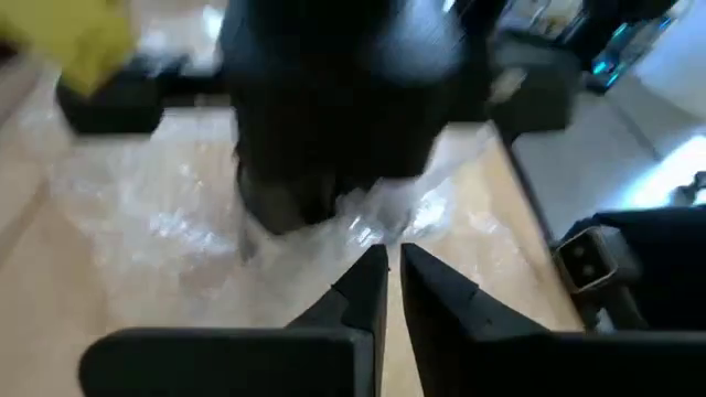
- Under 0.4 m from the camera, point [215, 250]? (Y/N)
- Y.
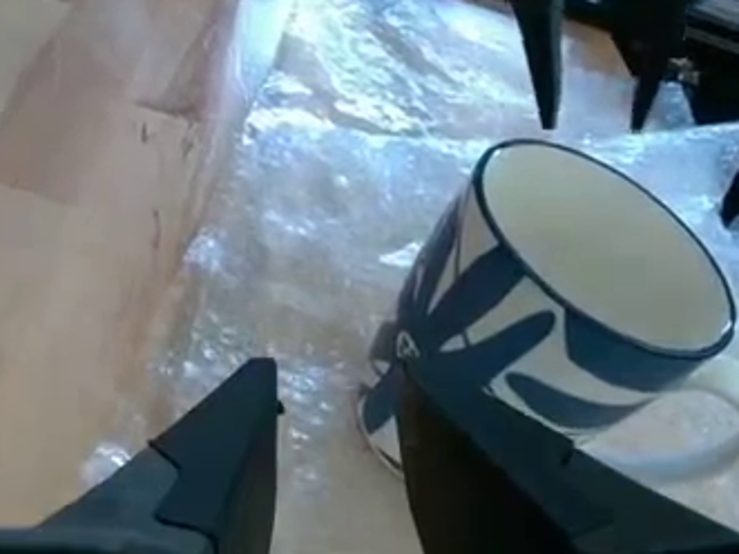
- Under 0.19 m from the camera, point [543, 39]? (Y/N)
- N.
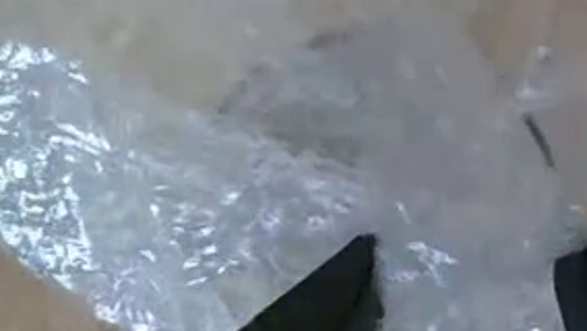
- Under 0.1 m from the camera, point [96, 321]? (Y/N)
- N.
